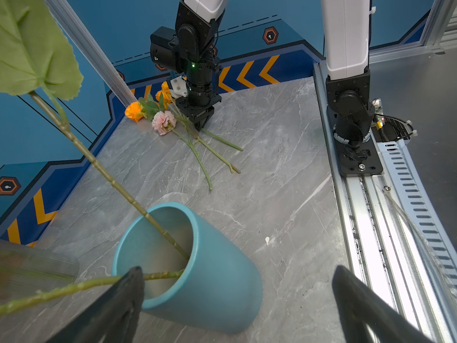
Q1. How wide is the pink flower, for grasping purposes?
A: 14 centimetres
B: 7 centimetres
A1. B

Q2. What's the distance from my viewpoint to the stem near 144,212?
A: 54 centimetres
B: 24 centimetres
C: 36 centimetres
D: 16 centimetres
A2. D

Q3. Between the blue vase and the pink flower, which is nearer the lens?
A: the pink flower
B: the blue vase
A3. B

